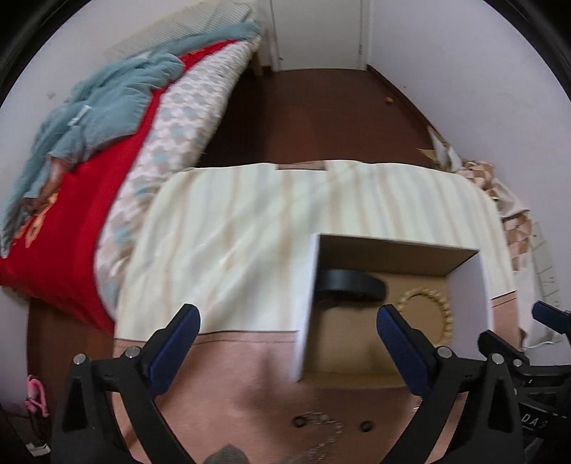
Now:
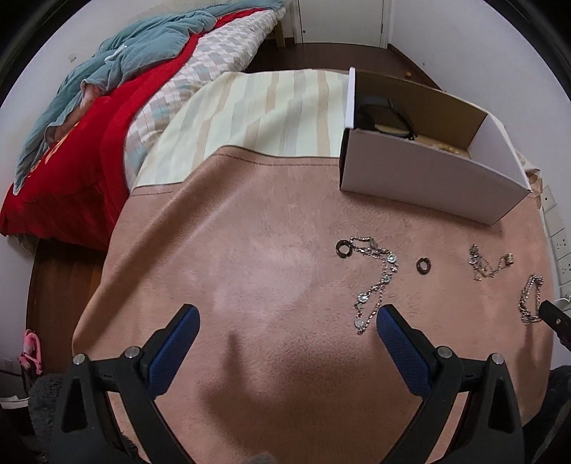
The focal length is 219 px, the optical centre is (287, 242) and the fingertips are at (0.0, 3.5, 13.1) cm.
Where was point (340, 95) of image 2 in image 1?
[305, 228]
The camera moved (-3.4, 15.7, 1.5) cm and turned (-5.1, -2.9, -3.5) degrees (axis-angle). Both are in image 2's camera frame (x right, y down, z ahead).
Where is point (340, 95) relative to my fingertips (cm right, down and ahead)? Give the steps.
Match in image 1: (305, 228)
Lens distortion: too large to triangulate
Estimated depth ≈ 23.7 cm
Right of the camera ≈ 7.0 cm
Down from the camera ≈ -19.6 cm
From the fingertips = (right, down, depth) - fingertips = (7.0, -19.6, 23.7) - (0.0, 3.5, 13.1) = (7.0, -23.1, 10.6) cm
Between the fingers? no
